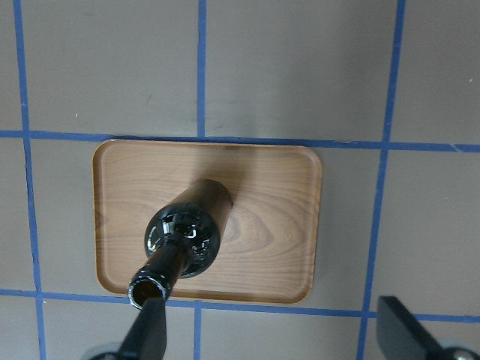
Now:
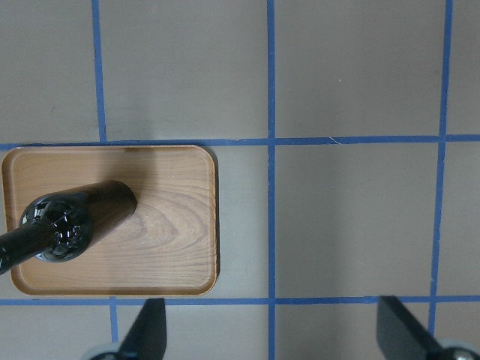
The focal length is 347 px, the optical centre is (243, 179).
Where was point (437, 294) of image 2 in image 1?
out of view
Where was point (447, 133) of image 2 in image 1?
out of view
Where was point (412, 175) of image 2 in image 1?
out of view
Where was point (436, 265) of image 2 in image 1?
out of view
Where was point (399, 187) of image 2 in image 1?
out of view
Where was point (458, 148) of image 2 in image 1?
out of view
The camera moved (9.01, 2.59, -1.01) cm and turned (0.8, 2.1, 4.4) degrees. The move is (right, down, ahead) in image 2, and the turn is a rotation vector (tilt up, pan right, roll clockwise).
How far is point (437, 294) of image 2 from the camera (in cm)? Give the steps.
In image 1: out of view, so can't triangulate
Depth by eye: about 52.1 cm
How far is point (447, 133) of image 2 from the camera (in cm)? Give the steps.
In image 1: out of view, so can't triangulate
Depth by eye: about 49.2 cm
